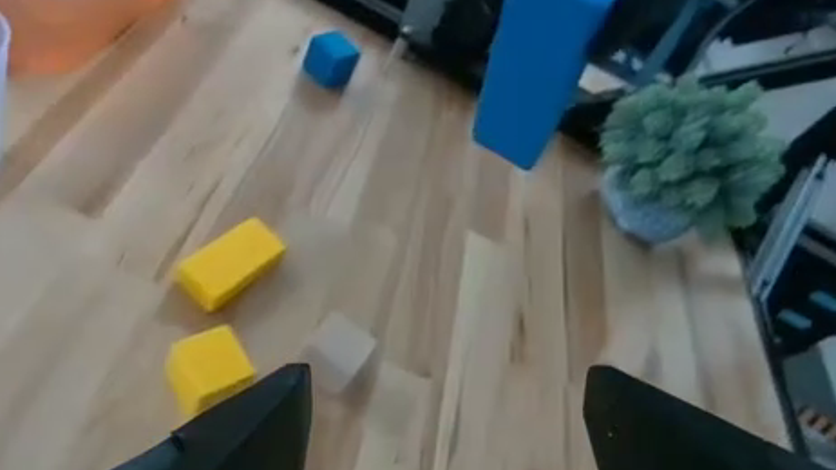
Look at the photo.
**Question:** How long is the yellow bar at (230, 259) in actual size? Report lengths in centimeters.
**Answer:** That's around 6.3 cm.

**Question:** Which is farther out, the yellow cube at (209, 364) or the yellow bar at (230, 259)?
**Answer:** The yellow bar sits farther back.

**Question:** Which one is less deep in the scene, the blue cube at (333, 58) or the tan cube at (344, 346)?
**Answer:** The tan cube is nearer the lens.

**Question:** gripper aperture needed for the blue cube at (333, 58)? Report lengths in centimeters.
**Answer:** Best guess: 4.2 cm.

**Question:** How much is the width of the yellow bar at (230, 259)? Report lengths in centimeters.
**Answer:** Close to 3.2 cm.

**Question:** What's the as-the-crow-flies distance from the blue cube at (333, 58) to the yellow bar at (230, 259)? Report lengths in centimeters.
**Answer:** My estimate is 21.8 cm.

